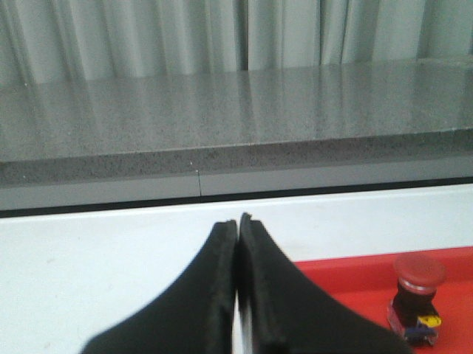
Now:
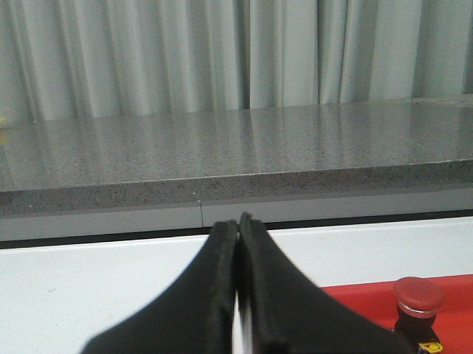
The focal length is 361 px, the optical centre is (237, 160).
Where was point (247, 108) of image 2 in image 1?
[245, 69]
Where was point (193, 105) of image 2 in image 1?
[189, 66]
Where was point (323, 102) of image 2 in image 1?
[324, 63]
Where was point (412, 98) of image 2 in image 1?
[418, 58]
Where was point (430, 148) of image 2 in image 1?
[435, 114]
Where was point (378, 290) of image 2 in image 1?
[377, 263]
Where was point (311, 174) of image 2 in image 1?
[311, 143]
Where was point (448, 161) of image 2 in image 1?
[453, 129]
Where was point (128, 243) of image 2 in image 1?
[126, 213]
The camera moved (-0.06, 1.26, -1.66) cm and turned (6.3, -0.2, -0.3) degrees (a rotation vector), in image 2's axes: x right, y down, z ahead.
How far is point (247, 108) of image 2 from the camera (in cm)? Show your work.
Match in image 1: (245, 69)
Lens distortion: small
Without the rotation = (245, 69) rotated by (-6.3, 0.2, 0.3) degrees = (246, 110)
Shift in y = 110 − 108 = 2 px, too small to triangulate
Depth ≈ 105.6 cm
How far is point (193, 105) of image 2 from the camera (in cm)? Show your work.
Match in image 1: (189, 66)
Lens distortion: small
Without the rotation = (189, 66) rotated by (-6.3, 0.2, 0.3) degrees = (192, 107)
Shift in y = 107 − 105 = 2 px, too small to triangulate
Depth ≈ 103.8 cm
